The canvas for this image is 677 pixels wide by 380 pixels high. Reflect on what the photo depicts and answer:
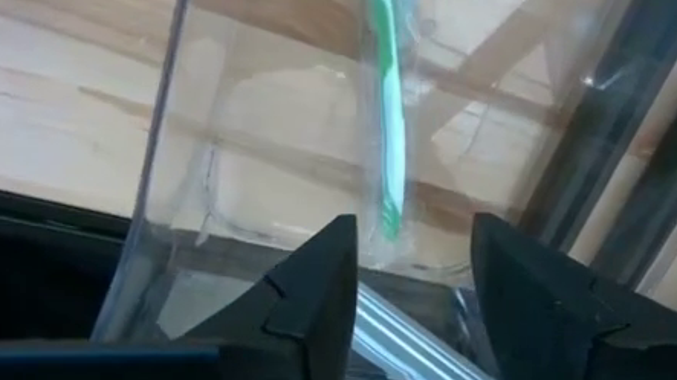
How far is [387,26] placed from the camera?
7.73 inches

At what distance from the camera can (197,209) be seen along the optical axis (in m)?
0.226

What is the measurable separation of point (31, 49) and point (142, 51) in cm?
3.9

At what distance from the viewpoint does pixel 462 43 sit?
20.4cm

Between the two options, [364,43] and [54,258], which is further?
[54,258]

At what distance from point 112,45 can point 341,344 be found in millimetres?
157

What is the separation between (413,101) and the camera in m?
0.210

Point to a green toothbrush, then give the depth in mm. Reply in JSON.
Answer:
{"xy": [390, 98], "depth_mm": 206}

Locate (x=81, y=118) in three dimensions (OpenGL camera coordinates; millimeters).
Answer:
(-101, 29, -203)

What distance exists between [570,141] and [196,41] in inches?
6.88

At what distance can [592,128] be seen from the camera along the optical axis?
22.8 centimetres

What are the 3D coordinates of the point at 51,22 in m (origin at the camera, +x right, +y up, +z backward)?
(-0.105, 0.062, -0.185)

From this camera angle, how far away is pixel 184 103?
20.3 cm

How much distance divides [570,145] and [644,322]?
19.0 cm

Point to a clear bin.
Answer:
[184,113]

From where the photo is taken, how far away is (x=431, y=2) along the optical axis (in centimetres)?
19.4

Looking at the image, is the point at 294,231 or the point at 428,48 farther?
the point at 294,231

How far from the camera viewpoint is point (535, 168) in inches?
9.30

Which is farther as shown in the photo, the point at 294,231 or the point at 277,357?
the point at 294,231
